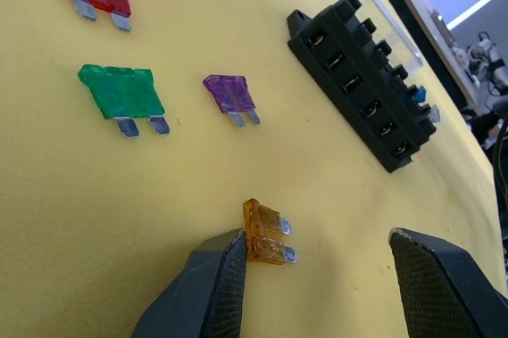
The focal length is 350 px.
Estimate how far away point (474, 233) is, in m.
0.295
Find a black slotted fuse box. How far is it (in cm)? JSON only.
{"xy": [361, 86], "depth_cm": 19.9}
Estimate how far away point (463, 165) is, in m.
0.397
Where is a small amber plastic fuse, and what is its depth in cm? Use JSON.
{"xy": [264, 234], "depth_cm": 10.4}
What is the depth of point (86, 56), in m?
0.097
